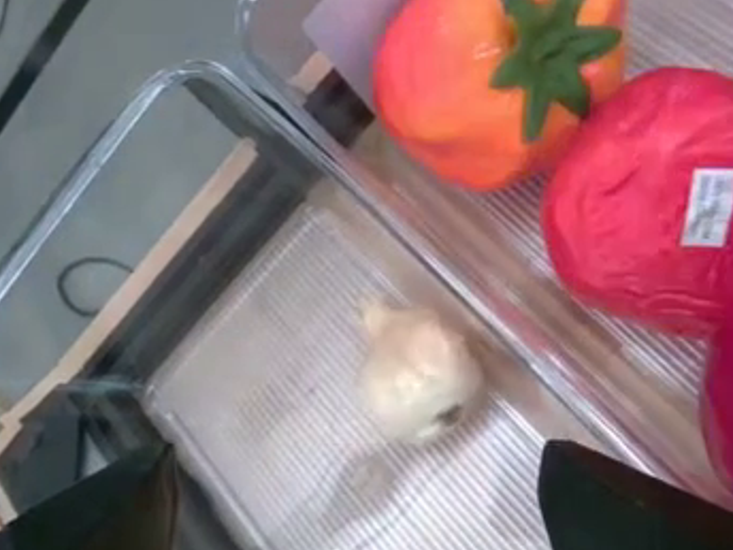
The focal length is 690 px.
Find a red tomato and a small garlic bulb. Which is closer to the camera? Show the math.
Red tomato: pixel (710, 188), depth ~ 17.5 cm
Small garlic bulb: pixel (422, 371), depth ~ 23.5 cm
Compare the depths: 17.5 < 23.5
Closer: red tomato
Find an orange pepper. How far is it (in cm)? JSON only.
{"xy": [497, 62], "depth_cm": 20.0}
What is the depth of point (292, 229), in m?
0.30
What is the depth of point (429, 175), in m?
0.28
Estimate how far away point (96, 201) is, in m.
0.24
